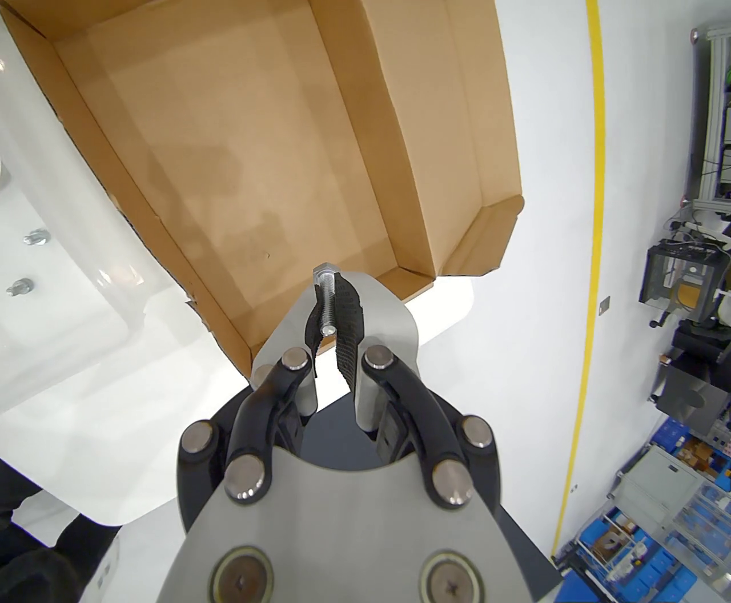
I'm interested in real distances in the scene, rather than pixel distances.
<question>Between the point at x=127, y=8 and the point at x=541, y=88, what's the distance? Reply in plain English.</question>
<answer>Approximately 154.1 centimeters.</answer>
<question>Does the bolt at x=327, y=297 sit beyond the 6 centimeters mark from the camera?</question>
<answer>Yes</answer>
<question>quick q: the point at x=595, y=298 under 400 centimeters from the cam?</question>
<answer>Yes</answer>
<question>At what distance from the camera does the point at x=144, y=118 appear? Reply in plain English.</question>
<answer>I'd estimate 21.4 centimeters.</answer>
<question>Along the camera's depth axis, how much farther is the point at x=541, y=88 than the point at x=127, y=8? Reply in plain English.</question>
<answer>Around 92.4 centimeters, I think.</answer>
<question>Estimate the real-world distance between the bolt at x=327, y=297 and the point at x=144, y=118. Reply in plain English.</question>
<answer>About 23.0 centimeters apart.</answer>
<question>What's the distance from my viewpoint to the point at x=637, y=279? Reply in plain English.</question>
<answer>Estimated at 193.1 centimeters.</answer>
